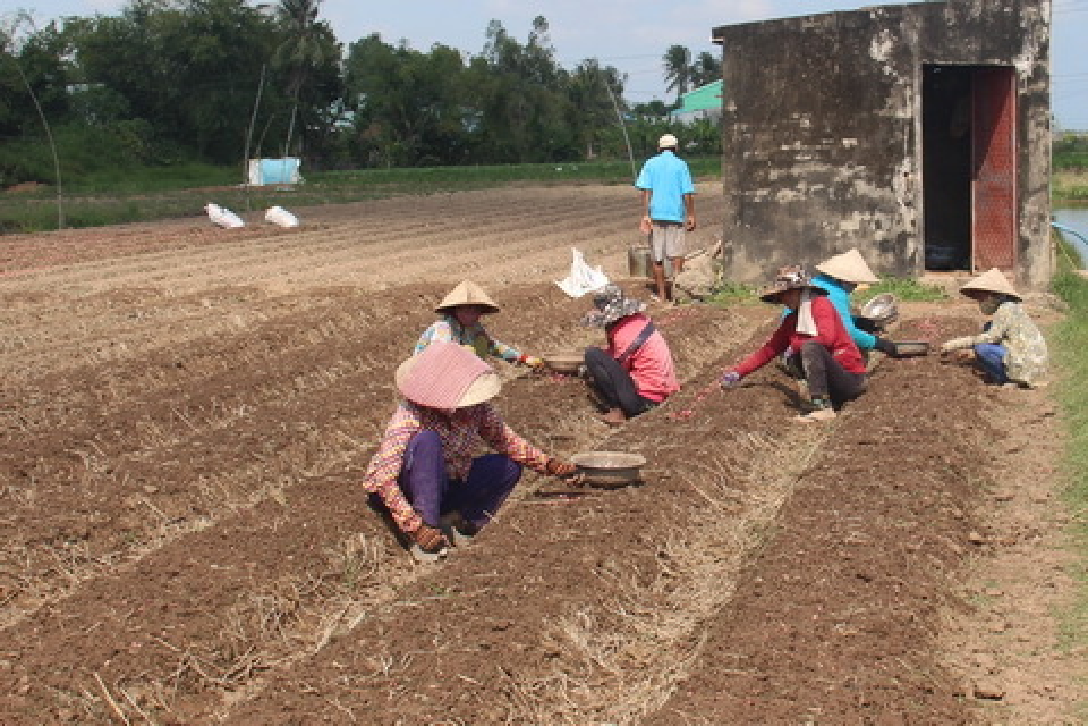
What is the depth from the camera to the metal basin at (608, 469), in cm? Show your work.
Opposite edges: (570, 461), (646, 461)
Actual span across the line of sight ≈ 36.4 cm
Apparent span = 646 − 570 = 76 px
Focal length ≈ 1360 px
Depth = focal length × actual span ÷ apparent span = 1360 × 36.4 ÷ 76 = 651.4 cm
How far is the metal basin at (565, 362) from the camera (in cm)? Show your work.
Opposite edges: (541, 359), (584, 359)
Actual span across the line of sight ≈ 28.2 cm
Apparent span = 584 − 541 = 43 px
Depth = focal length × actual span ÷ apparent span = 1360 × 28.2 ÷ 43 = 891.9 cm
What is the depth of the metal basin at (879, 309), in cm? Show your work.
Opposite edges: (859, 311), (899, 311)
Actual span across the line of sight ≈ 30.5 cm
Apparent span = 899 − 859 = 40 px
Depth = focal length × actual span ÷ apparent span = 1360 × 30.5 ÷ 40 = 1037.0 cm
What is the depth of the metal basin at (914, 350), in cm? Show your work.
Opposite edges: (896, 349), (930, 347)
Actual span across the line of sight ≈ 23.9 cm
Apparent span = √((930 − 896)² + (349 − 347)²) = 34 px
Depth = focal length × actual span ÷ apparent span = 1360 × 23.9 ÷ 34 = 956.0 cm
